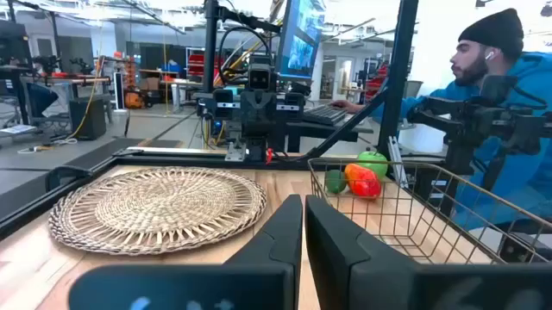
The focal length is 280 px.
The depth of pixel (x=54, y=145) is 2.89 meters.
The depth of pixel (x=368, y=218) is 0.41 meters.
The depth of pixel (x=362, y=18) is 3.43 meters.
